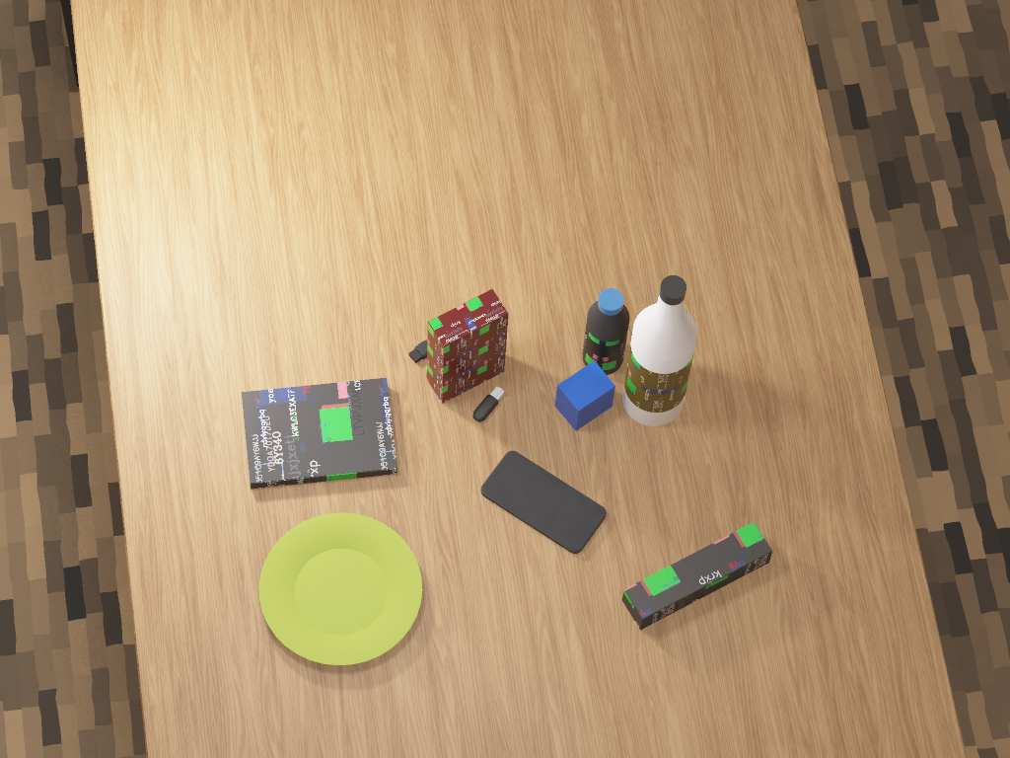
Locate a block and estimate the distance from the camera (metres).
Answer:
(585, 396), 3.524 metres

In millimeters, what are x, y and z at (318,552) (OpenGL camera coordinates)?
(-223, -207, -3485)

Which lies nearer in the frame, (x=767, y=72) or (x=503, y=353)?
(x=503, y=353)

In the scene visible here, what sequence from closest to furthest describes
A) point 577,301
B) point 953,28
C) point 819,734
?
point 819,734 → point 577,301 → point 953,28

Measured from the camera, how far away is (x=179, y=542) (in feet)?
11.450

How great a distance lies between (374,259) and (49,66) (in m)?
1.389

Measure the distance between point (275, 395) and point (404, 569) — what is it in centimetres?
27.6

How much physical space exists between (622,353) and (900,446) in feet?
3.780

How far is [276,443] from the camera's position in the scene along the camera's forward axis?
11.584ft

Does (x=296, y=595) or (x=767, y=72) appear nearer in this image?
(x=296, y=595)

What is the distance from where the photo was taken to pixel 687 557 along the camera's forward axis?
11.359 ft

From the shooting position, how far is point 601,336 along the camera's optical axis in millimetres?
3507

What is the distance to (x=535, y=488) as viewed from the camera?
3526 mm

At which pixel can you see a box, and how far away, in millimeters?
[696,575], 3452 millimeters

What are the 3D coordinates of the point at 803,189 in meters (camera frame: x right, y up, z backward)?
(0.381, 0.242, -3.724)

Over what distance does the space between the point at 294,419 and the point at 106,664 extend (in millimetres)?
1013

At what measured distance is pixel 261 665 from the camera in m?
3.427

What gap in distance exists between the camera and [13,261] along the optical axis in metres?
4.703

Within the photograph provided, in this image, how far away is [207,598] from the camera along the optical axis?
3.461m
